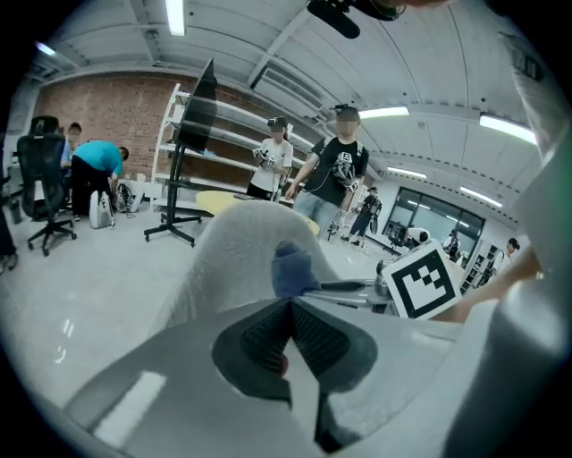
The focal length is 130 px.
Q1. Which is nearest the camera out of the spot at (x=298, y=206) and the cloth near (x=292, y=267)?
A1. the cloth near (x=292, y=267)

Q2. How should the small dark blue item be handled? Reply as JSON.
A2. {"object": "small dark blue item", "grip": "gentle", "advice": "Centre it between the jaws, close slowly and stop once it is held securely."}

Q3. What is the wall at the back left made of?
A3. It seems to be made of brick.

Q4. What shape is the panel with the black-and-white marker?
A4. Square

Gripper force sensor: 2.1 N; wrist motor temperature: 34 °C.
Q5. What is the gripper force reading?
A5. The gripper force sensor reads 2.1 N.

